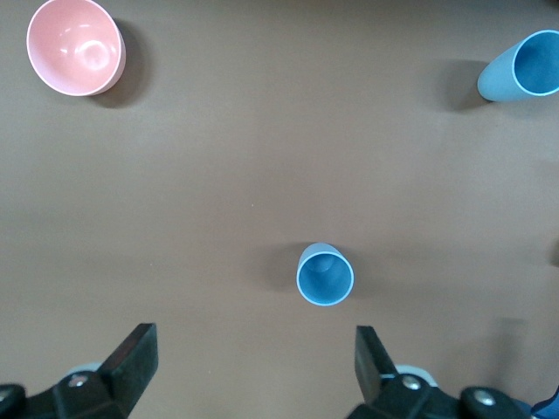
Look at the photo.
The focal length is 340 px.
Prompt: Guess how far the pink bowl at <73, 45> is from the lens. I need it in centimetres.
Response: 51.1 centimetres

Prompt: Between point <362, 330> and point <403, 231>, which is further from where the shot was taken?
Response: point <403, 231>

Prompt: How far does the camera sit from point <195, 202> in centimetres?
Response: 55.8 centimetres

Prompt: Compute the depth of point <166, 111> in camera coordinates. I need it in centimetres.
Response: 53.7 centimetres

Prompt: Estimate how far from the lens point <447, 98> is. I need it in centimetres.
Response: 52.4 centimetres

Prompt: How far into the scene is point <97, 54>, counting from the camera in centimetres?
Response: 51.6 centimetres

Prompt: Kindly provide the distance between point <195, 202> and the pink bowl at <73, 45>. I need it in centimetres.
Response: 29.9 centimetres

Prompt: What distance is there between point <97, 54> and point <403, 231> in centimetres?
Response: 56.0 centimetres

